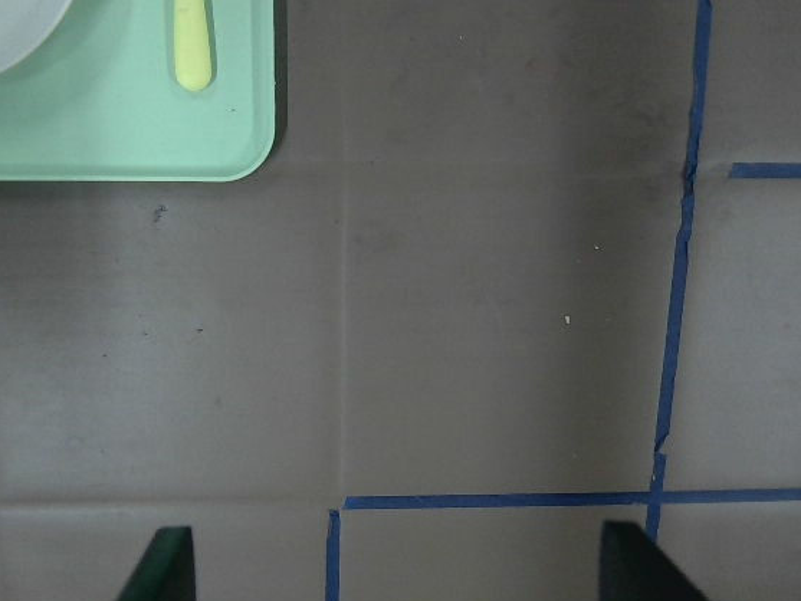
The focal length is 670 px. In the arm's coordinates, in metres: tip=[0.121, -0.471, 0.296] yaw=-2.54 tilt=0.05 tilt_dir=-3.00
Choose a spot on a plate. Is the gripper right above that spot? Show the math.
Plate: at (10, 0)
Going straight down, the gripper lands at: (343, 328)
Offset right in the picture ≈ -0.201 m
Offset up in the picture ≈ 0.213 m
Picture right, in the arm's axes = (cos(yaw), sin(yaw)) = (cos(-2.54), sin(-2.54)) = (-0.824, -0.566)
Picture up, in the arm's axes = (-sin(yaw), cos(yaw)) = (0.566, -0.824)
Move = offset right × picture right + offset up × picture up = -0.201 × (-0.824, -0.566) + 0.213 × (0.566, -0.824) = (0.286, -0.062) m
New position = tip + move = (0.121, -0.471) + (0.286, -0.062) = (0.407, -0.533) m
Length of the move = √(0.286² + (-0.062)²) = 0.293 m
Lined up (within 0.02 m)? 0.293 ≥ 0.02, so no
